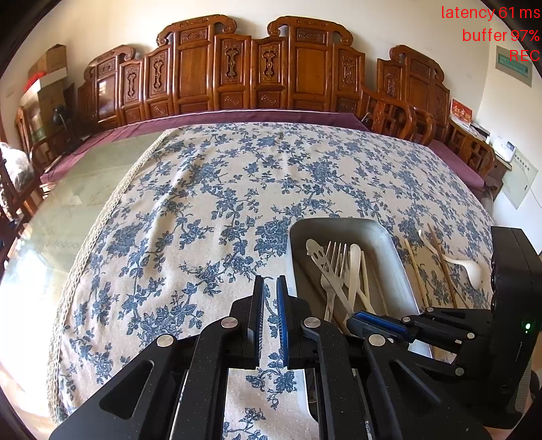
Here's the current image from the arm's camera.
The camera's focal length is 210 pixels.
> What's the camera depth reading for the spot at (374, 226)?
The distance from the camera to the spot at (374, 226) comes out to 9.1 inches.
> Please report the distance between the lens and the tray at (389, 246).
The tray at (389, 246) has a depth from the camera of 8.5 inches.
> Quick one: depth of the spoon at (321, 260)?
Looking through the camera, the spoon at (321, 260) is about 8.3 inches away.
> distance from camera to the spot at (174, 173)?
From where the picture was taken, the spot at (174, 173) is about 15.1 inches away.
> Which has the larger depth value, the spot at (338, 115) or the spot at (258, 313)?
Of the spot at (338, 115) and the spot at (258, 313), the one with the larger depth is the spot at (338, 115).
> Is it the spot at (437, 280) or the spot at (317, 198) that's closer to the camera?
In the comparison between the spot at (437, 280) and the spot at (317, 198), the closer to the camera is the spot at (437, 280).
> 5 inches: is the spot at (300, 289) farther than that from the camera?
Yes.
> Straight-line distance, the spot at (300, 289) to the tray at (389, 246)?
The vector from the spot at (300, 289) to the tray at (389, 246) has a length of 4.6 inches.
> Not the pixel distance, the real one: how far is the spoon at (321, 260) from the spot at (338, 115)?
Going straight from the spoon at (321, 260) to the spot at (338, 115) covers 46.0 inches.
